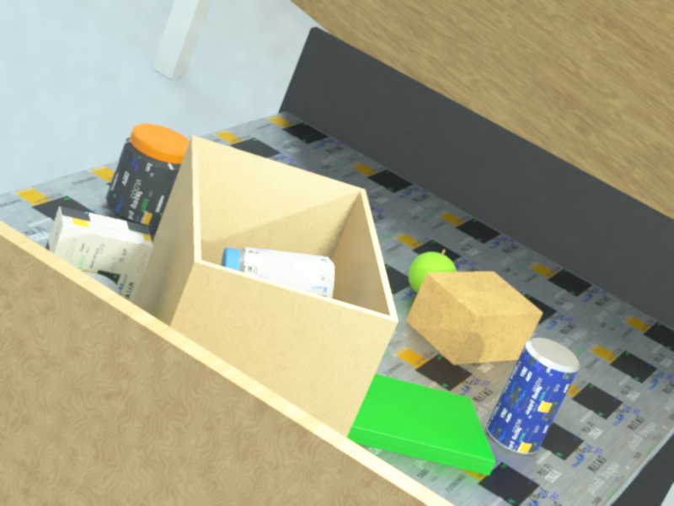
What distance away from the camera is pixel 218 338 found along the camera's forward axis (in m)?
1.531

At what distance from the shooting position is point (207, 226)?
180.3 centimetres

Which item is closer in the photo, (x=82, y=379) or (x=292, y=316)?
(x=82, y=379)

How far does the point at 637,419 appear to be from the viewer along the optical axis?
81.86 inches

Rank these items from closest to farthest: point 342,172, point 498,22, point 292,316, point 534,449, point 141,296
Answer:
point 292,316, point 141,296, point 534,449, point 342,172, point 498,22

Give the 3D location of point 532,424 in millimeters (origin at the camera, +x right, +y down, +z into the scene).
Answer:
(221, 194, 1860)

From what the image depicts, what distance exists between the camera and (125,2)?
17.964ft

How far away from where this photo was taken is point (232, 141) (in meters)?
2.408

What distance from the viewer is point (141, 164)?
2005 mm

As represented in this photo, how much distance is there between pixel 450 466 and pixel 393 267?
1.555 ft

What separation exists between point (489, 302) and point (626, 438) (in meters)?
0.236

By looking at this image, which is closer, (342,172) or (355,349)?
(355,349)

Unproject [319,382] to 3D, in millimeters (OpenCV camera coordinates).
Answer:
(-16, 123, 1562)

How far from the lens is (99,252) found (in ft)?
5.256

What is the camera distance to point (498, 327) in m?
2.036

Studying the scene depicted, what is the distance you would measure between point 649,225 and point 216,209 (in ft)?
2.707

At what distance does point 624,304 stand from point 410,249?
34.9 centimetres
